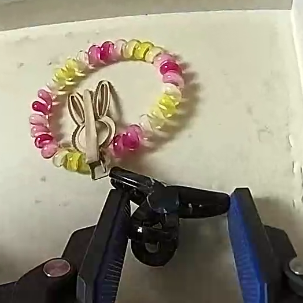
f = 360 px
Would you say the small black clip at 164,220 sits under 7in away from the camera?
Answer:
Yes.
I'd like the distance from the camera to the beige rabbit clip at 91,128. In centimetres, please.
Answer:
15.2
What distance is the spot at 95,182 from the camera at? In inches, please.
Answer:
5.7
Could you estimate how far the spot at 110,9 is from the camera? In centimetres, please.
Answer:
17.7
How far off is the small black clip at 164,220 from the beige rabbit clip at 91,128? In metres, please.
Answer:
0.056
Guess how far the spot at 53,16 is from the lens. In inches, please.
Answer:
7.3
